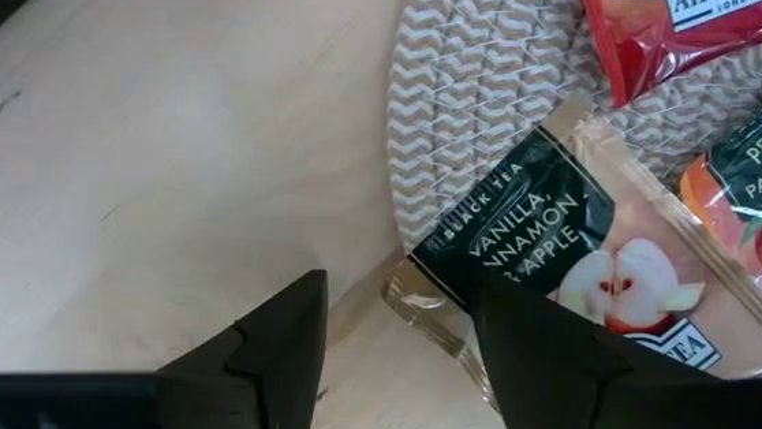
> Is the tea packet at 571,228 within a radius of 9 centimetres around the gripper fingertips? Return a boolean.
True
